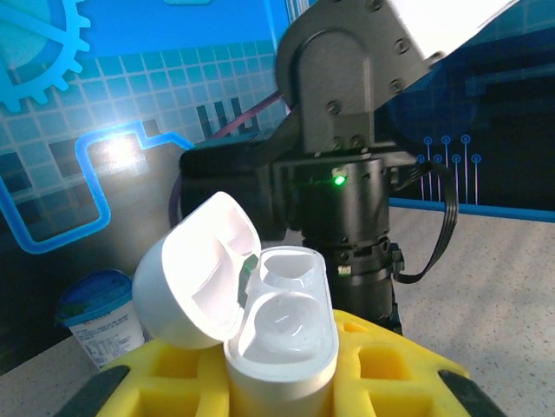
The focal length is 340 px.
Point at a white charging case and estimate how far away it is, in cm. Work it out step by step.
Location: (206, 288)
Endpoints: (170, 232), (329, 384)
Apparent size = √((329 - 170)² + (384 - 232)²) = 220 px
Real size ≈ 3.8 cm
Depth = focal length · real size / apparent size = 340 · 3.8 / 220 = 5.9 cm
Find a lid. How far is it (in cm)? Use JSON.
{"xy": [102, 291], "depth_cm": 43.5}
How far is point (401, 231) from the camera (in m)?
0.63
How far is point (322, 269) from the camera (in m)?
0.09
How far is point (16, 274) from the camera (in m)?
0.49
